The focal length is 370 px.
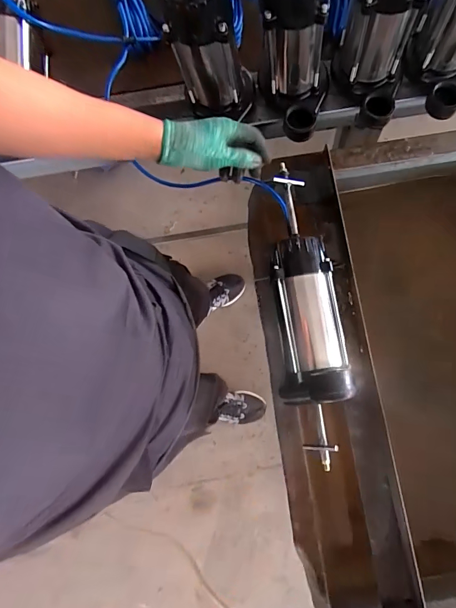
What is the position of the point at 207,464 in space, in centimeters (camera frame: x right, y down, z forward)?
(-6.1, 57.0, 138.8)

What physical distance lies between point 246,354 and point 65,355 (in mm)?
1134

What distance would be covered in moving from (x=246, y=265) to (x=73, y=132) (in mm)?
1012

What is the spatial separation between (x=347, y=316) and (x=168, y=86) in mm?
547

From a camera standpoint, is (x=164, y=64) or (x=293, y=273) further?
(x=164, y=64)

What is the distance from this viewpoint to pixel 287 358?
1.699 feet

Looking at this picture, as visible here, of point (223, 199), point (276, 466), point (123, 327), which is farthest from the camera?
point (223, 199)

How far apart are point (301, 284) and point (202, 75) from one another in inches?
14.23

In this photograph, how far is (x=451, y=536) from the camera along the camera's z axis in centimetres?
68.2

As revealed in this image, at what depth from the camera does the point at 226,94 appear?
637 mm

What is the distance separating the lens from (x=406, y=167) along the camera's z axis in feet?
2.07

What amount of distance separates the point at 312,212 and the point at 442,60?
0.35 metres

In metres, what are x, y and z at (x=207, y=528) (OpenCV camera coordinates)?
(-0.056, 0.772, 1.352)

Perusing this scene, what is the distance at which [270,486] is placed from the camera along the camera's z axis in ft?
4.29

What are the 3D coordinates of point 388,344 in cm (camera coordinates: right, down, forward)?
(34.6, 8.5, 75.6)

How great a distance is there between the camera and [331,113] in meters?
0.65

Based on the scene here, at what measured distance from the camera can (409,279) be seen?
73.7 centimetres

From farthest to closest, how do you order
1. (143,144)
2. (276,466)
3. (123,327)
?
1. (276,466)
2. (143,144)
3. (123,327)

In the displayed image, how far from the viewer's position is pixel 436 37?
1.812 feet

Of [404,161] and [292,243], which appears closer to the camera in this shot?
[292,243]

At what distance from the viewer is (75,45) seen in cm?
69.0

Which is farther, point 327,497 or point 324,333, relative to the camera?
point 327,497

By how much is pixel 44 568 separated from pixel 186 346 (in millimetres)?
1287
